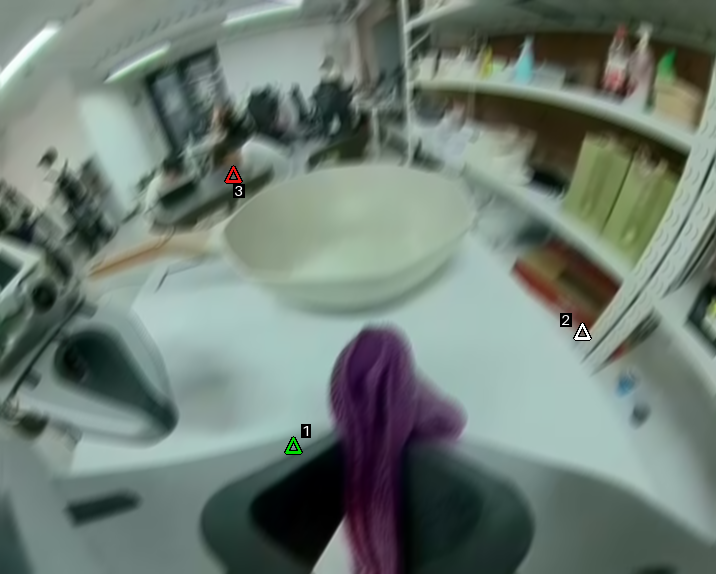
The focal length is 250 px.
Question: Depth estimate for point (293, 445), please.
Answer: Measured from the camera, point (293, 445) is 76 mm away.

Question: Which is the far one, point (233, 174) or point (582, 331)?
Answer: Between point (233, 174) and point (582, 331), the more distant from the lens is point (233, 174).

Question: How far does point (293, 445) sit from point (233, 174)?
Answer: The estimated distance from point (293, 445) to point (233, 174) is 1695 mm.

